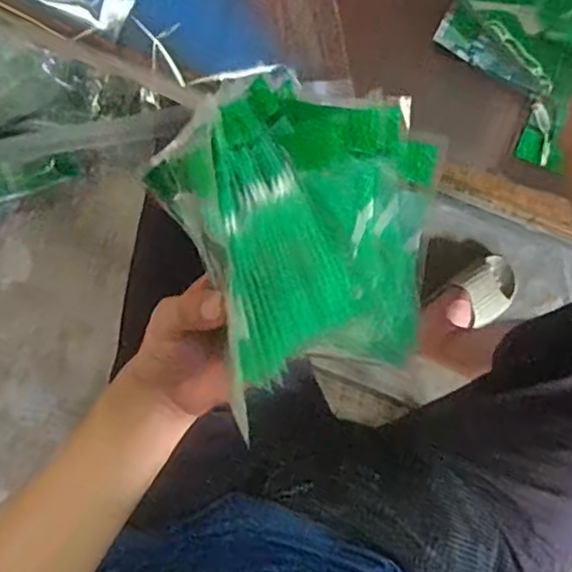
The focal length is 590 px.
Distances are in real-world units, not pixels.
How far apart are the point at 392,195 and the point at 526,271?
2.926 ft

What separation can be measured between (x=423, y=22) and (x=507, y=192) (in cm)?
14.3

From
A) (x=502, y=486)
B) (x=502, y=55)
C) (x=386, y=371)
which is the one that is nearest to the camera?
(x=502, y=55)

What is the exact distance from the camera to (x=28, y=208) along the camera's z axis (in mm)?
1152

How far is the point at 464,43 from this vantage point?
15.19 inches

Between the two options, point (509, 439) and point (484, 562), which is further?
point (509, 439)

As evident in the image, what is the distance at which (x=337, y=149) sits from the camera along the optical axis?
0.291m

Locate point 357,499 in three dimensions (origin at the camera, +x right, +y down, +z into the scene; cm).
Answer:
(6.1, 17.1, 50.6)

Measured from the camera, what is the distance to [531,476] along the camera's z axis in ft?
1.789

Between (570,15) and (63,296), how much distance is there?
1.010 metres

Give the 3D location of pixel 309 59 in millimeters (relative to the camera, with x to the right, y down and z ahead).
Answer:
(17, -156, 391)

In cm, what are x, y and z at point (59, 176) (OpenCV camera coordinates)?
(-41.4, -20.9, 112.3)

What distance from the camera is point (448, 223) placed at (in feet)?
3.660

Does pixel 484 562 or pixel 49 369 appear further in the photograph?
pixel 49 369

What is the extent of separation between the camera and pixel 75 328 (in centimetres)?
117.5

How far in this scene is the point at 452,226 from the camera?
1115mm

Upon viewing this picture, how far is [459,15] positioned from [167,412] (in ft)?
1.112

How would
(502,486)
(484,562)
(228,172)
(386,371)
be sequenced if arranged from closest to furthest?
(228,172)
(484,562)
(502,486)
(386,371)

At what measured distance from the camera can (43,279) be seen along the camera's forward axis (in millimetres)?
1166

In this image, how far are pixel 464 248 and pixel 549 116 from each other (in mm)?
765

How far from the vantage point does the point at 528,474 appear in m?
0.546

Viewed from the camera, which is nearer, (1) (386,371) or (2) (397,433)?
(2) (397,433)
